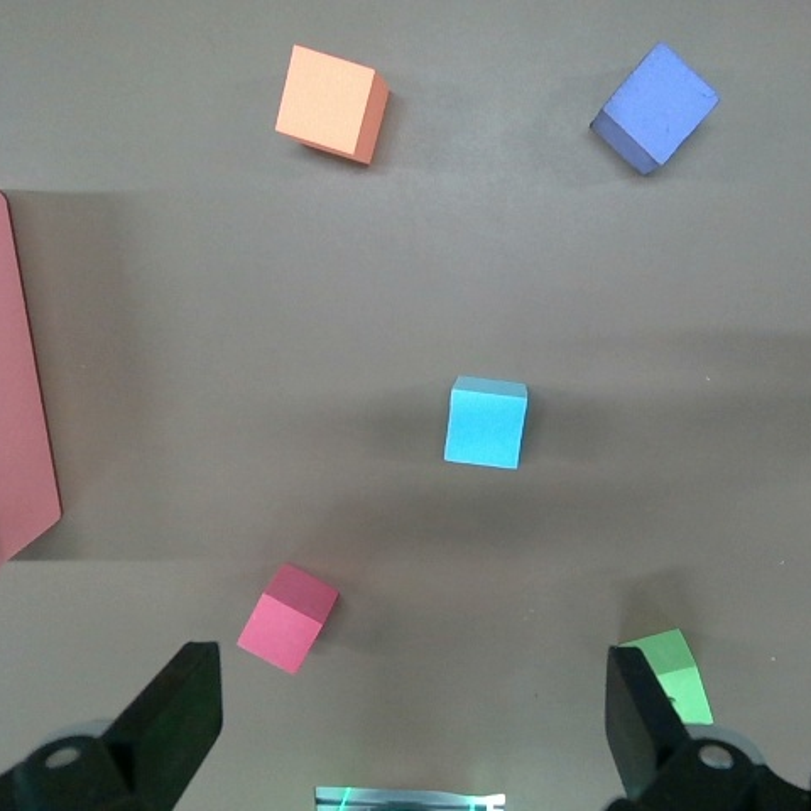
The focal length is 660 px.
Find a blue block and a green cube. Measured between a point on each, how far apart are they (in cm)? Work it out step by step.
Blue block: pixel (658, 108), depth ≈ 45.2 cm
Green cube: pixel (668, 654), depth ≈ 58.1 cm
Difference in the image plane ≈ 42.9 cm
Depth difference = 58.1 - 45.2 = 12.9 cm
Total distance = √(difference in the image plane² + depth difference²) = √(42.9² + 12.9²) = 44.8 cm
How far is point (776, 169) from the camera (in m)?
0.513
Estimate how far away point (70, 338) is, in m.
0.578
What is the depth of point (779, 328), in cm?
54.2
